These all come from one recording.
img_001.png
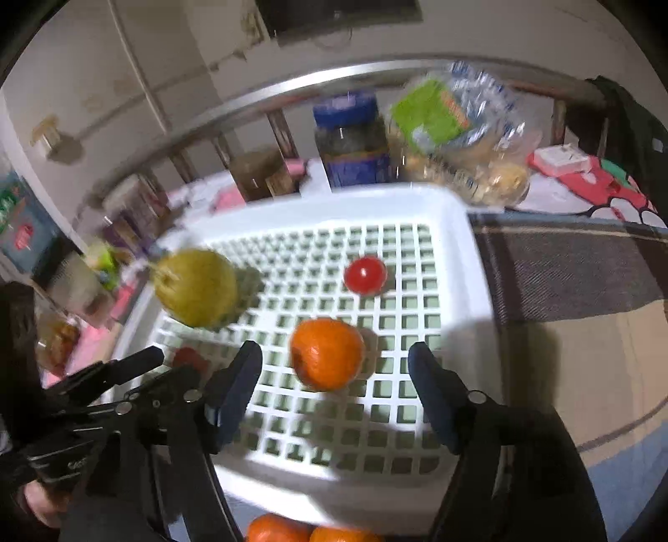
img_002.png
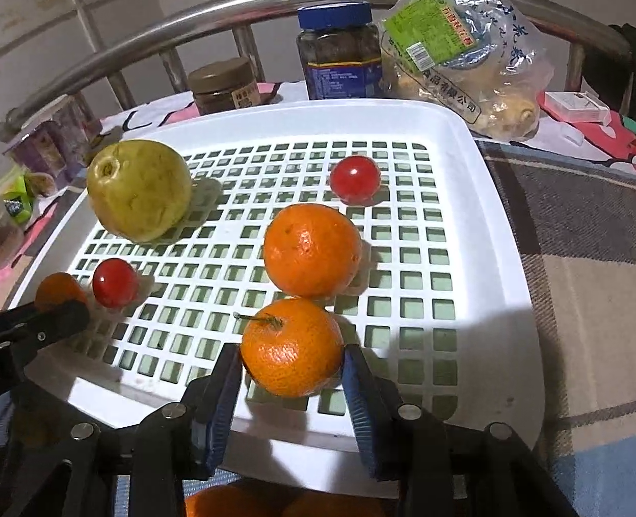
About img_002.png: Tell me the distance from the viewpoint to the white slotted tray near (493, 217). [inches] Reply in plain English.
Roughly 5.5 inches from the viewpoint.
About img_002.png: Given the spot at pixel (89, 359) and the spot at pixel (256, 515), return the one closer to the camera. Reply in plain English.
The spot at pixel (256, 515).
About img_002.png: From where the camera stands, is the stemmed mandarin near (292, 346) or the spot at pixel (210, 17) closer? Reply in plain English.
I'd say the stemmed mandarin near (292, 346).
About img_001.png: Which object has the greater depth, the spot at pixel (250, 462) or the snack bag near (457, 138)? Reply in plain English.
It would be the snack bag near (457, 138).
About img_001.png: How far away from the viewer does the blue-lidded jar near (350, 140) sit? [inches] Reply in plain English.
I'd estimate 8.1 inches.
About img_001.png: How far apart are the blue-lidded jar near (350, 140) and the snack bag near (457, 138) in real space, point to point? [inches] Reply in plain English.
About 4.2 inches, straight-line.
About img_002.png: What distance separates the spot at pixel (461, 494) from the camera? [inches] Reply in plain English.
Maybe 2.6 inches.
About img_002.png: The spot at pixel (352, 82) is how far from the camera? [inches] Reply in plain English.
9.1 inches or so.
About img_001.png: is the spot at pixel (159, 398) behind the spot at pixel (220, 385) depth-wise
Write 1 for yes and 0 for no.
1
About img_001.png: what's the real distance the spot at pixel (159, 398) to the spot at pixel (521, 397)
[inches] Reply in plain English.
Around 8.5 inches.
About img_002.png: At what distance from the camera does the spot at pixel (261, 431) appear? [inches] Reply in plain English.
Looks like 4.4 inches.
